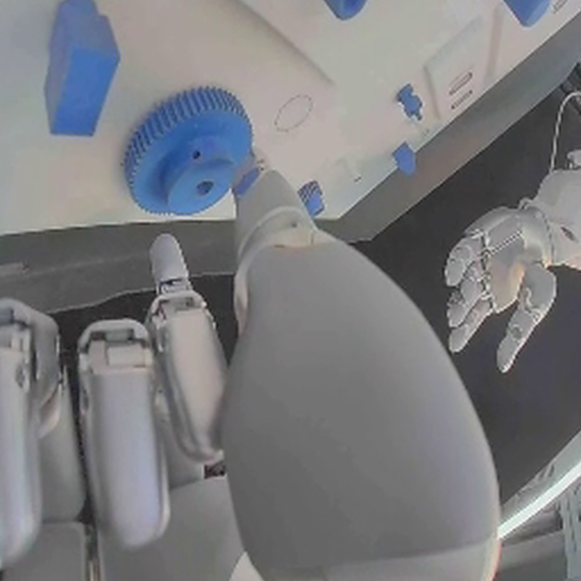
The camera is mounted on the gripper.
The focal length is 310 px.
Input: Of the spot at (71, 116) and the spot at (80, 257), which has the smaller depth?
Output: the spot at (71, 116)
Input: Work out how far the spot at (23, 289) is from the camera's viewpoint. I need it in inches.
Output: 5.7 inches
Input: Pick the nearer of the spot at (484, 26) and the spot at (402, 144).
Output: the spot at (484, 26)
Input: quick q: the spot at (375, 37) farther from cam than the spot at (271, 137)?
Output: no
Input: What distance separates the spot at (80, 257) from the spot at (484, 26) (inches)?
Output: 12.2 inches
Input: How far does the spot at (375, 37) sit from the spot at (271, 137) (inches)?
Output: 2.9 inches
